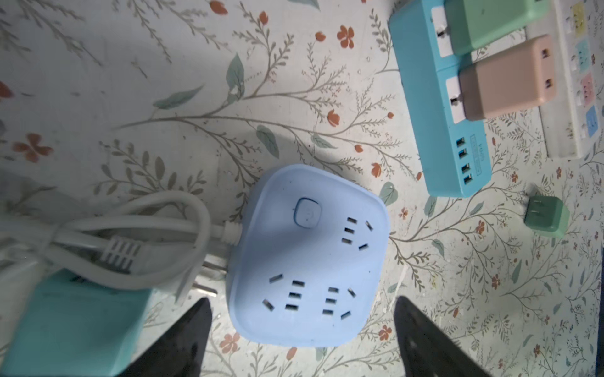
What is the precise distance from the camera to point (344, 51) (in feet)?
0.539

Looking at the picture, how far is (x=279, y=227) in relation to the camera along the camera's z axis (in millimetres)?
117

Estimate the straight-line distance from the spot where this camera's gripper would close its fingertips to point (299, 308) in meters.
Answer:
0.033

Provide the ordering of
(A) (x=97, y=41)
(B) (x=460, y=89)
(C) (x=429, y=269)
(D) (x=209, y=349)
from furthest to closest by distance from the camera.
(C) (x=429, y=269)
(B) (x=460, y=89)
(D) (x=209, y=349)
(A) (x=97, y=41)

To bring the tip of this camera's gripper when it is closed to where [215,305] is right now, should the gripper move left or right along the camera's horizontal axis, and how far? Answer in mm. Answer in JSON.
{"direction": "left", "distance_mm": 54}

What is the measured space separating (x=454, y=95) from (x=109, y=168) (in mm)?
240

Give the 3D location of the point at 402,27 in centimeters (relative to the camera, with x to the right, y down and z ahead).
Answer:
(8.1, -12.2, 17.1)

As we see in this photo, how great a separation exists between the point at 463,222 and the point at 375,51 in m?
0.192

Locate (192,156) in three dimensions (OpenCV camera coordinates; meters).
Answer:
(-0.065, -0.017, 0.125)

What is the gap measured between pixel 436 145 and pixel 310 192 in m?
0.132

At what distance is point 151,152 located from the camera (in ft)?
0.384

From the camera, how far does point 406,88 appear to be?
0.187 metres

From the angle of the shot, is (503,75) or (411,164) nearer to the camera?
(503,75)

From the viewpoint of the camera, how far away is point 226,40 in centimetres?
13.0

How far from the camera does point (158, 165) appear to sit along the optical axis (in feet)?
0.388

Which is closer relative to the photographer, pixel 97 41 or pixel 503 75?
pixel 97 41

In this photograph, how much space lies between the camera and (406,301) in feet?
0.287

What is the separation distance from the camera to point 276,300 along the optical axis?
0.386ft

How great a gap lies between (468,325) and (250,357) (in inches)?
9.85

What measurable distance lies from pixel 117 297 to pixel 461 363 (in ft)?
0.432

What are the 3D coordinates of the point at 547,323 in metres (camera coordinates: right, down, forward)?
(0.376, 0.193, 0.323)

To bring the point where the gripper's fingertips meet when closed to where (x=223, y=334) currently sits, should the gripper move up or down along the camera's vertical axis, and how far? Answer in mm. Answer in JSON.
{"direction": "down", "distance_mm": 37}

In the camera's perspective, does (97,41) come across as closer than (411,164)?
Yes

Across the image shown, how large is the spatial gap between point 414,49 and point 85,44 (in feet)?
0.692

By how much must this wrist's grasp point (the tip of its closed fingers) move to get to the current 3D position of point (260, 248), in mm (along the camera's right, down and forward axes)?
(-22, -21, 20)

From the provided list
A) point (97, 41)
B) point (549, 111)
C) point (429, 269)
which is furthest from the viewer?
point (549, 111)

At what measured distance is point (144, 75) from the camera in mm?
114
